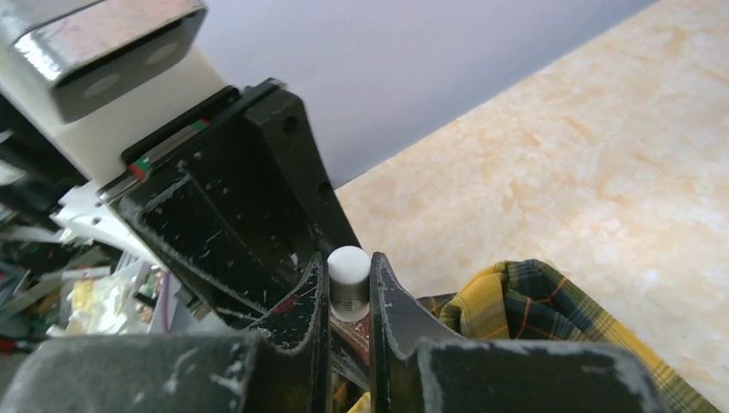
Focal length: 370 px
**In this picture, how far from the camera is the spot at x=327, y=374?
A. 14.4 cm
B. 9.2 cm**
B

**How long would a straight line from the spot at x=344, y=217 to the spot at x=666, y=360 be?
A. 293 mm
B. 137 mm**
A

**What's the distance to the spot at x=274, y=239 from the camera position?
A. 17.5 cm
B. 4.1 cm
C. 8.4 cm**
A

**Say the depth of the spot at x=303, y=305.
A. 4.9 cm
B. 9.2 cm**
B

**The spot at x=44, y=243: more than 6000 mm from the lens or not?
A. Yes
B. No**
B

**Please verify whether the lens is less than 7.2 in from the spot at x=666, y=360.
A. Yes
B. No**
B

